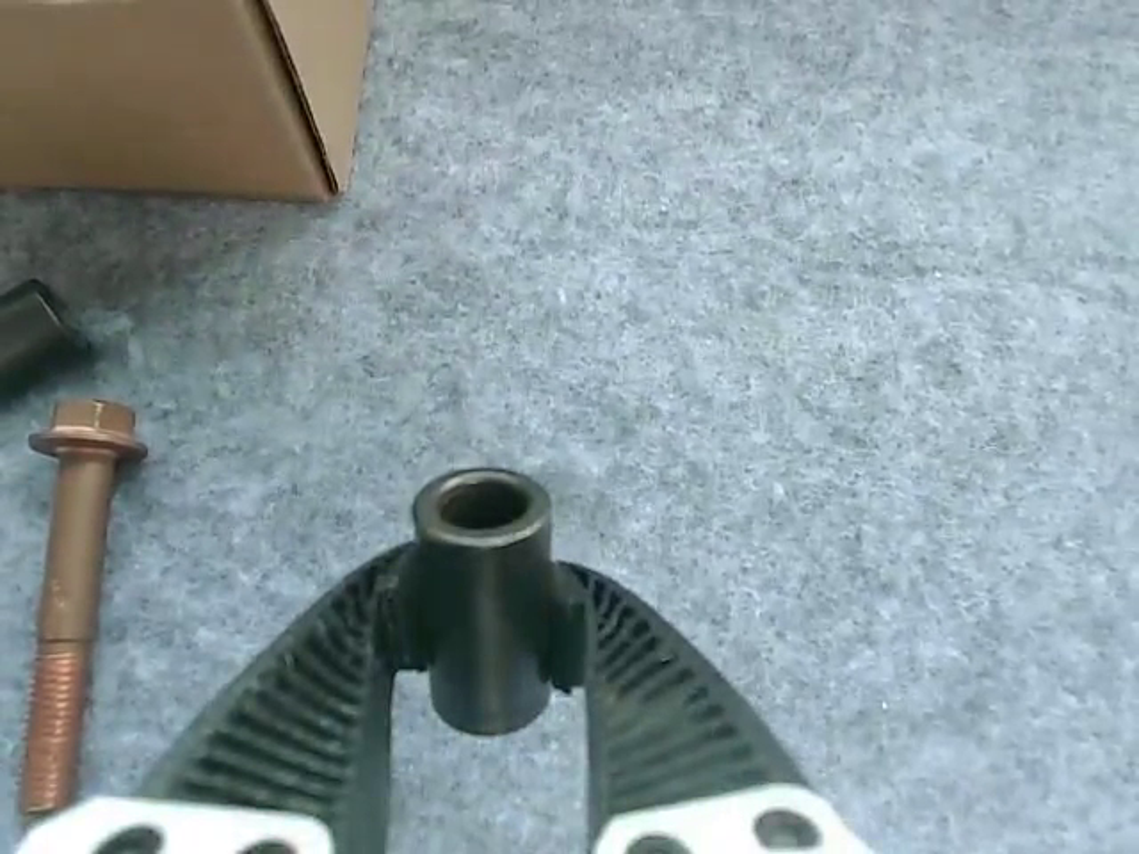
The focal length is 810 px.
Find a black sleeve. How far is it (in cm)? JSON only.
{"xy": [481, 550], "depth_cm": 10.0}
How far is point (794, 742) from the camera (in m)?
0.15
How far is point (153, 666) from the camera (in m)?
0.15
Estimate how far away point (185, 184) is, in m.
0.18
